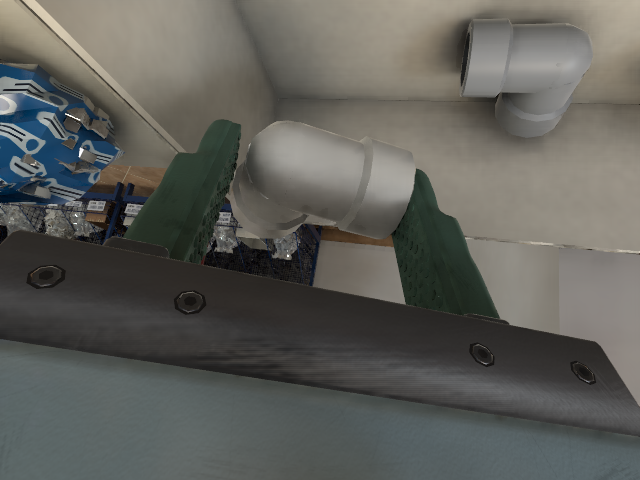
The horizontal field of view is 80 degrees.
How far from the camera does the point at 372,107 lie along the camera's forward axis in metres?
0.267

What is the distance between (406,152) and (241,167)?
6.8 centimetres

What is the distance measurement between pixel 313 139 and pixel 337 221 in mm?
33

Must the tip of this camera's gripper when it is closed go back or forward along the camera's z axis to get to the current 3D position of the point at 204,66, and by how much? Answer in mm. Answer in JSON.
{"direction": "forward", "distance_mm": 35}

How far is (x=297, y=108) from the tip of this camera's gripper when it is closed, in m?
0.146

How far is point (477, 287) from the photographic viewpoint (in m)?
0.102

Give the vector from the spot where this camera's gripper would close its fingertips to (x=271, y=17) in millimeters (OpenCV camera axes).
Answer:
(-27, -97, 65)

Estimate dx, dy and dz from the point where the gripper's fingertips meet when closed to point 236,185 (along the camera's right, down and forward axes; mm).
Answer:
(-34, 6, 7)

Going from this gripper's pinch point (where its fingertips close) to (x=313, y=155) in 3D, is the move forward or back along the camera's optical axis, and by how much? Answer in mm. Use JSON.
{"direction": "back", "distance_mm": 24}

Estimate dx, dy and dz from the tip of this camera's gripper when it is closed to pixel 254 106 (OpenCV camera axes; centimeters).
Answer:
(-4.2, -5.7, 9.5)

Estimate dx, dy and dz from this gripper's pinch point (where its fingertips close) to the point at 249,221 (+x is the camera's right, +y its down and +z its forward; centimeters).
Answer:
(-2.9, 2.1, 0.7)

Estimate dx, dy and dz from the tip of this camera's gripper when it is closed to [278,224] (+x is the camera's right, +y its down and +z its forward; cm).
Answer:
(-1.7, 2.2, 0.8)

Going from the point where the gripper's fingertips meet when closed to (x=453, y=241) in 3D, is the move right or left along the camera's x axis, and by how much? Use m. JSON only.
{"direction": "right", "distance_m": 0.041}

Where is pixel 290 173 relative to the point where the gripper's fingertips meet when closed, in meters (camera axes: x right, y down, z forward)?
(-0.009, 0.007, -0.025)

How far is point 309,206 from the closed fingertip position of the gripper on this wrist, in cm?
2.3

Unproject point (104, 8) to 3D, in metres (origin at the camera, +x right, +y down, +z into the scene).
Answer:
(-0.071, -0.076, 0.125)

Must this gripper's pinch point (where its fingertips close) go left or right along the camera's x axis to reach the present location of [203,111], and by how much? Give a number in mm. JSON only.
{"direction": "left", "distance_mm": 57}

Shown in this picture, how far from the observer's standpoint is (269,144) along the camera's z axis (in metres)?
0.126

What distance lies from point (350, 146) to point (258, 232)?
5.9 cm

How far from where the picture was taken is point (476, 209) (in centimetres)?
23.2
